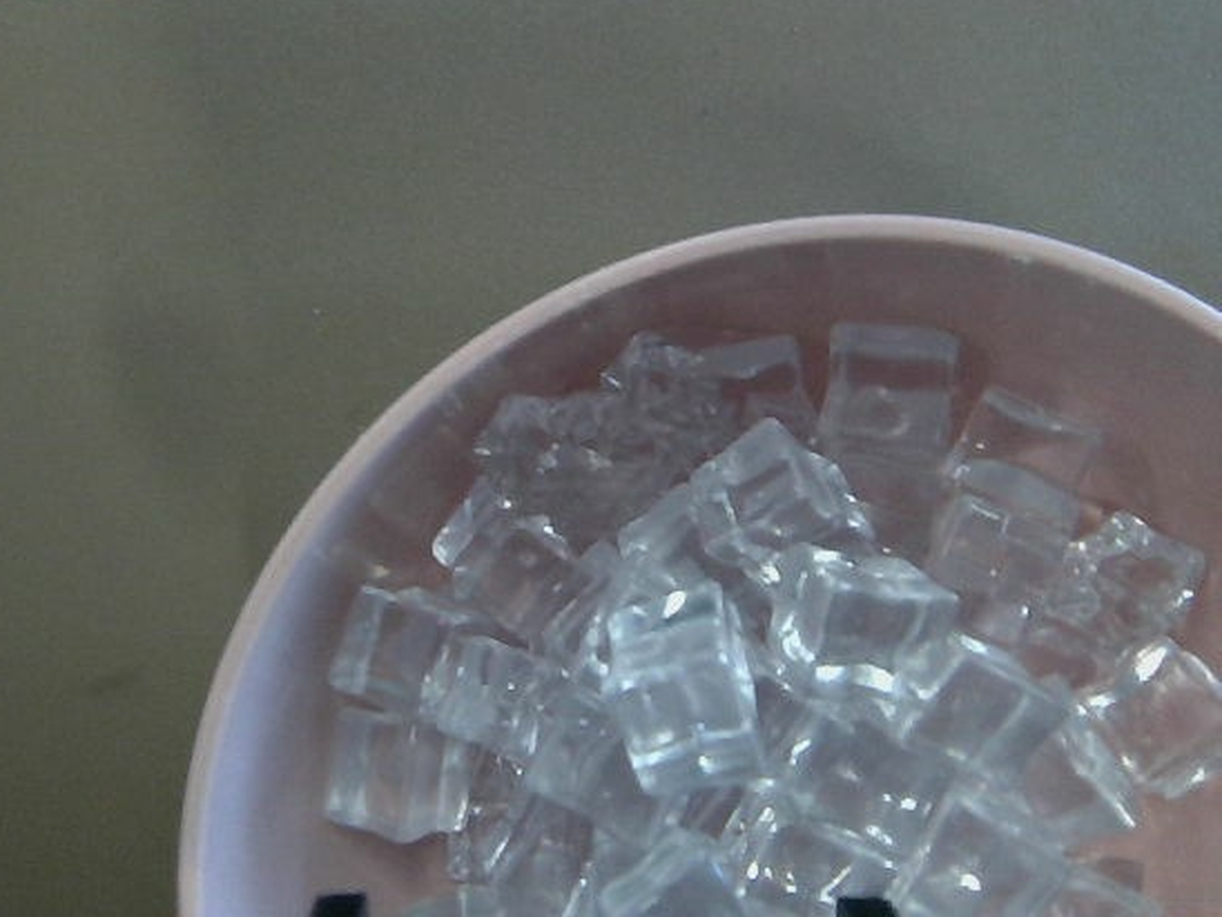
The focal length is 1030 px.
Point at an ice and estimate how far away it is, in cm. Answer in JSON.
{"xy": [398, 788], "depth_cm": 20.3}
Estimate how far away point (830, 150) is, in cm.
24.8
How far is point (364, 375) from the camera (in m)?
0.251
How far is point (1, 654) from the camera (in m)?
0.255
